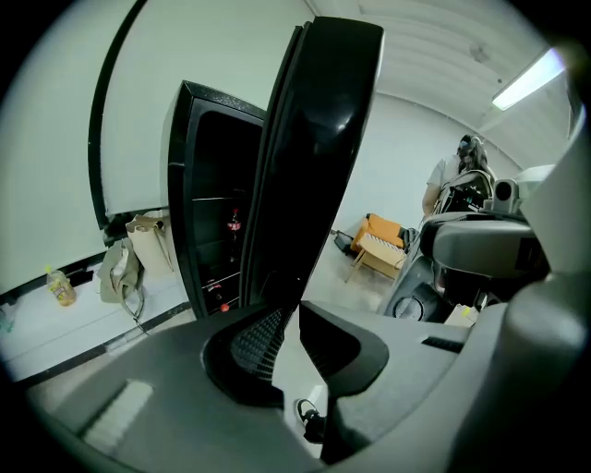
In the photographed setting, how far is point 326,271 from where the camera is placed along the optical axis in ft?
5.278

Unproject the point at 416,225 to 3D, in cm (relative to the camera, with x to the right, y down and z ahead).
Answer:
(213.7, -13.3, 196.9)

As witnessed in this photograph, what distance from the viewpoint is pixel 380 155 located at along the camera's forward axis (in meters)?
1.925

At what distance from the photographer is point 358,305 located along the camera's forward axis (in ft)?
4.137

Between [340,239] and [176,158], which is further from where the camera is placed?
[340,239]

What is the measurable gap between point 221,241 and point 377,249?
1.483 meters

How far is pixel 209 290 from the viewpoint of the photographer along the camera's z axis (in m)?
0.446

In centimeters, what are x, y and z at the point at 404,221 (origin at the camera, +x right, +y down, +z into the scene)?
(190.4, -21.3, 205.3)

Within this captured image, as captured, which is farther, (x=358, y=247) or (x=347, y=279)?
(x=358, y=247)

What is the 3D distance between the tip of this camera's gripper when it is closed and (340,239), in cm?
223.6

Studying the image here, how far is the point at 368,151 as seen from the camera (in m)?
1.978

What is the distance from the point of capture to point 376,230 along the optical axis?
79.71 inches

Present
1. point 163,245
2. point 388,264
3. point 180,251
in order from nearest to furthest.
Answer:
point 180,251, point 163,245, point 388,264

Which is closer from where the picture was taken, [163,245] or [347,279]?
[163,245]

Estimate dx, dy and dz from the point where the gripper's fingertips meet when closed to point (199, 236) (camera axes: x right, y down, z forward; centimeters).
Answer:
(-38.2, -4.3, 38.2)

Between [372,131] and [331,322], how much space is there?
2817 millimetres

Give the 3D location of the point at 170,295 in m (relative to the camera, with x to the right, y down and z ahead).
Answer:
(-0.674, 0.336, 0.574)

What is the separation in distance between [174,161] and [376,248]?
67.22 inches

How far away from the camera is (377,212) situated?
221.7cm

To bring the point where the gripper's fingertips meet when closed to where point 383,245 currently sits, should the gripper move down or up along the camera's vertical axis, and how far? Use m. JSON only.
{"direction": "down", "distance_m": 0.094}

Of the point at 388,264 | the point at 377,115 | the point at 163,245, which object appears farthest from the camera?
the point at 377,115

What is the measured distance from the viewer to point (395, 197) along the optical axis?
201.7cm

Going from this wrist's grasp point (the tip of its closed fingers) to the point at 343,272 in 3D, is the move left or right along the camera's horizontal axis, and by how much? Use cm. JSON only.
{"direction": "right", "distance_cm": 61.4}

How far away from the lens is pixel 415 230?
1.898m

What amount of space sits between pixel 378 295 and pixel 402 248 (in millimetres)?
957

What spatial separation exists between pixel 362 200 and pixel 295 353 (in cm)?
236.4

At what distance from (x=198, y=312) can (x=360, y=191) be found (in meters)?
2.570
